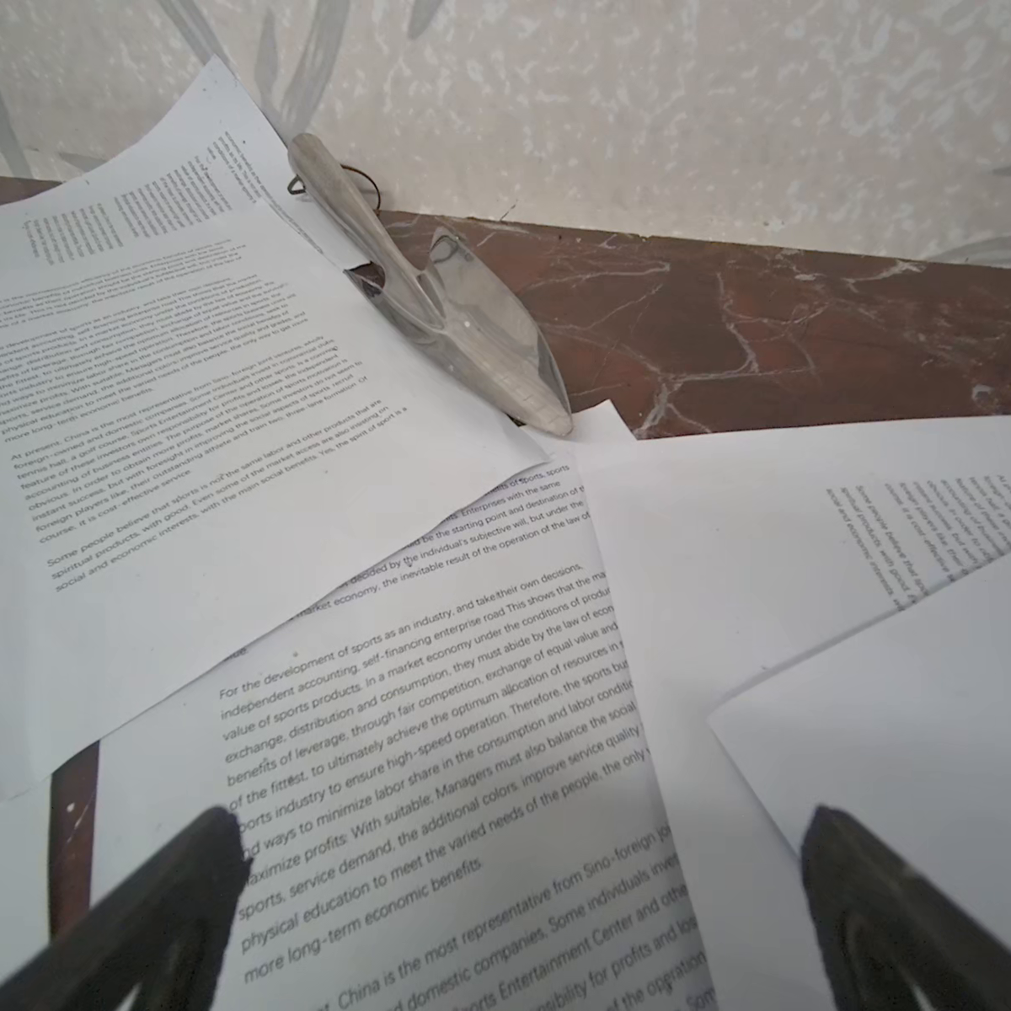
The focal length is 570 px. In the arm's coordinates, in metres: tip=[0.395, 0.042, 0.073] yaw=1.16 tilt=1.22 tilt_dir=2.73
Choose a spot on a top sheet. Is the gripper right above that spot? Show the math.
Top sheet: at (179, 436)
Going straight down, the gripper lands at: (508, 916)
Offset right in the image ≈ -0.144 m
Offset up in the image ≈ 0.165 m
Image right, in the arm's axes = (cos(yaw), sin(yaw)) = (cos(1.16), sin(1.16)) = (0.399, 0.917)
Image up, in the arm's axes = (-sin(yaw), cos(yaw)) = (-0.917, 0.399)
Move = offset right × image right + offset up × image up = -0.144 × (0.399, 0.917) + 0.165 × (-0.917, 0.399) = (-0.209, -0.066) m
Goal = tip + move = (0.395, 0.042) + (-0.209, -0.066) = (0.186, -0.024) m
Distance to move = √((-0.209)² + (-0.066)²) = 0.219 m
Lined up (within 0.02 m)? 0.219 ≥ 0.02, so no
